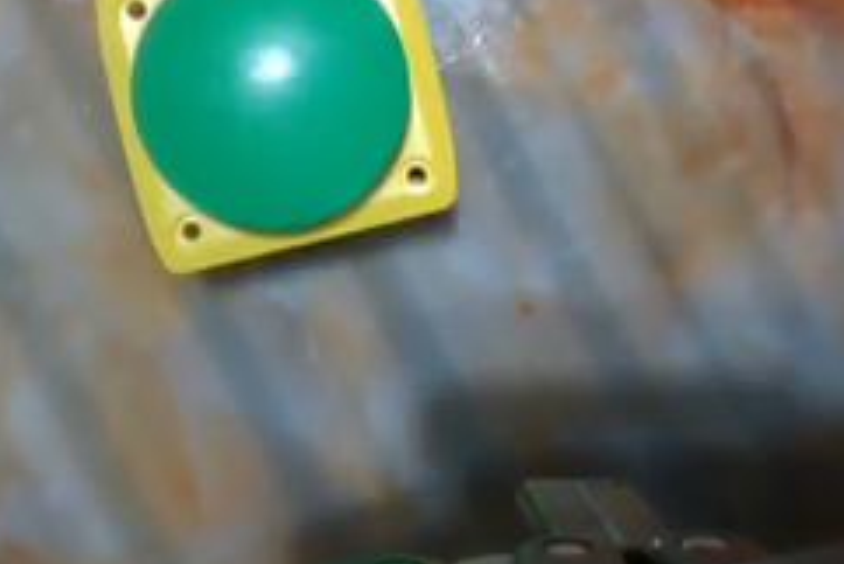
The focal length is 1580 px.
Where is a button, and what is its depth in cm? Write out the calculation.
Position in the image: (271, 61)
Endpoints: (131, 91), (407, 91)
Span in pixels = 407 - 131 = 276 px
True span ≈ 5.9 cm
Distance = focal length × true span / span in pixels = 1580 × 5.9 / 276 = 33.8 cm
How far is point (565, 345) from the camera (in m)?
0.426
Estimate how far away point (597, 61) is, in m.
0.423
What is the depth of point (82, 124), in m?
0.428
